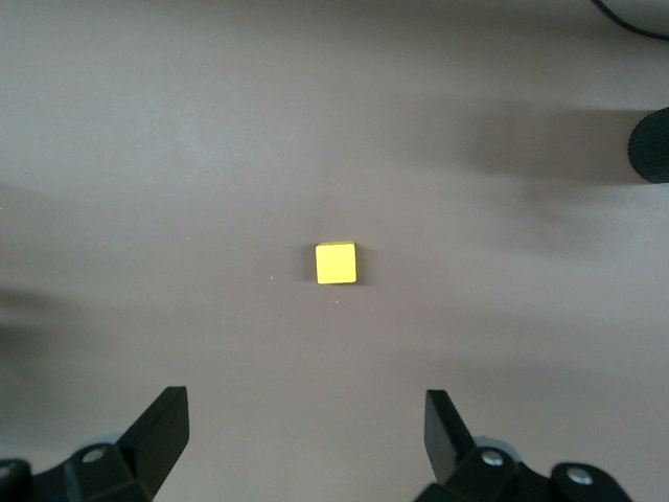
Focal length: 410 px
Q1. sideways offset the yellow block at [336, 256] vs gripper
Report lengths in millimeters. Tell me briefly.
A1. That's 13 millimetres right.

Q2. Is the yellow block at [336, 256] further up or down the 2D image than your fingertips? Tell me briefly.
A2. The yellow block at [336, 256] is further up in the 2D image.

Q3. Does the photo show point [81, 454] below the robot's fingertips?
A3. Yes.

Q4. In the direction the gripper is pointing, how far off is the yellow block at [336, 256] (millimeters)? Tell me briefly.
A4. 355 millimetres along the approach axis.

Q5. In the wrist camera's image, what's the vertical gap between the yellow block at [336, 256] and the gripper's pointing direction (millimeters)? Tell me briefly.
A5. About 14 millimetres up.

